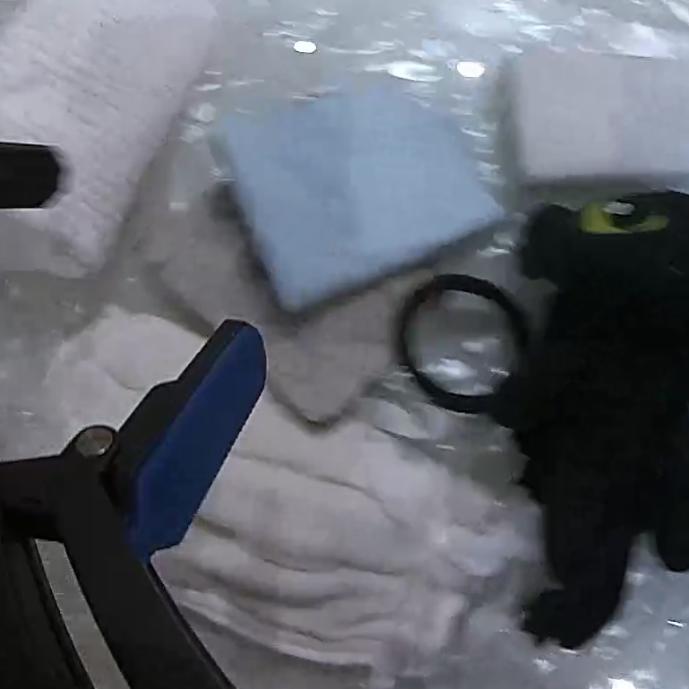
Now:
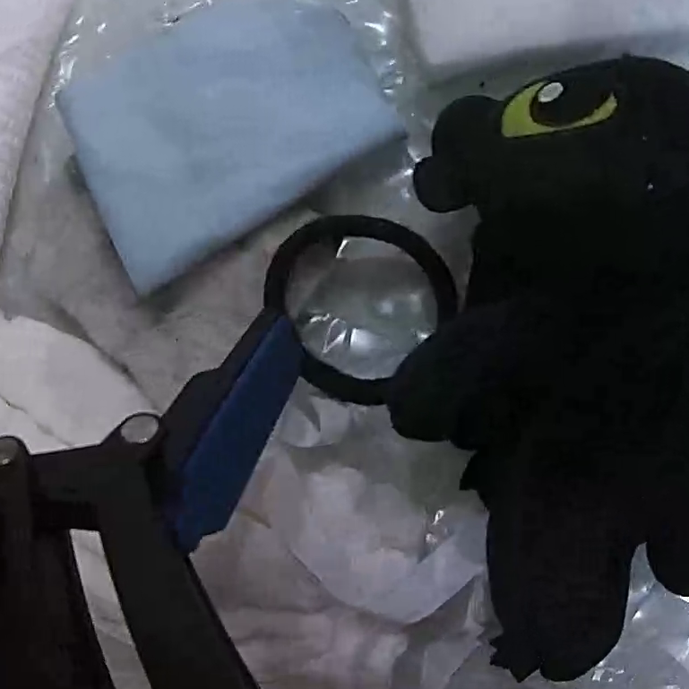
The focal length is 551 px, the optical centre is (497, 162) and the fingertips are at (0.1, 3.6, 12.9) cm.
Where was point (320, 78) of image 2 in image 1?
[441, 169]
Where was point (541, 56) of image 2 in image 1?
[606, 180]
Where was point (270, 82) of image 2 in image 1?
[402, 165]
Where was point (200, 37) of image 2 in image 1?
[342, 116]
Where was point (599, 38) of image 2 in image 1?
[646, 170]
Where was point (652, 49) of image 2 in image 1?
[680, 183]
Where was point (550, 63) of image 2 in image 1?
[612, 186]
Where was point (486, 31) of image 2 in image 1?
[570, 157]
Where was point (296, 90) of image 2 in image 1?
[423, 174]
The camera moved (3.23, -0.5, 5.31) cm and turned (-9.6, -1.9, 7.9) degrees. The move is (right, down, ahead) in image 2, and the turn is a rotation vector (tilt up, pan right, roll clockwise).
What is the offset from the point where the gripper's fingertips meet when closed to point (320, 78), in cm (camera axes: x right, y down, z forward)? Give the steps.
Same point in image 1: (441, 169)
Lens distortion: small
Corrected for the turn = (441, 169) rotated by (9.6, 1.9, -7.9) degrees = (454, 83)
Parallax in x = 454 - 320 = 134 px
Pixels from centre = 454 - 497 = -43 px
Depth = (focal length · move right - pixels from centre · move ahead) / parallax = (551 · 3.23 - (-43) · 5.31) / 134 = (1779.73 - (-228.33)) / 134 = 2008.06 / 134 = 15.0 cm
Right of the camera ≈ -5.0 cm
Down from the camera ≈ -2.4 cm
Offset = (right, down, depth) - fingertips = (-5.0, -2.4, 15.0) - (0.1, 3.6, 12.9) = (-5.1, -6.0, 2.1) cm
Between the fingers? no
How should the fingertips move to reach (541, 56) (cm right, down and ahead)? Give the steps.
Same point in image 1: (606, 180)
Lens distortion: small
Corrected for the turn = (606, 180) rotated by (9.6, 1.9, -7.9) degrees = (621, 70)
Parallax in x = 621 - 541 = 80 px
Pixels from centre = 621 - 497 = 124 px
Depth = (focal length · move right - pixels from centre · move ahead) / parallax = (551 · 3.23 - 124 · 5.31) / 80 = (1779.73 - 658.44) / 80 = 1121.29 / 80 = 14.0 cm
Right of the camera = (x - centre x) · depth / focal length = (541 - 497) · 14.0 / 551 = 1.1 cm
Down from the camera = (y - centre y) · depth / focal length = (56 - 162) · 14.0 / 551 = -2.7 cm
Offset = (right, down, depth) - fingertips = (1.1, -2.7, 14.0) - (0.1, 3.6, 12.9) = (1.0, -6.3, 1.1) cm
Between the fingers? no
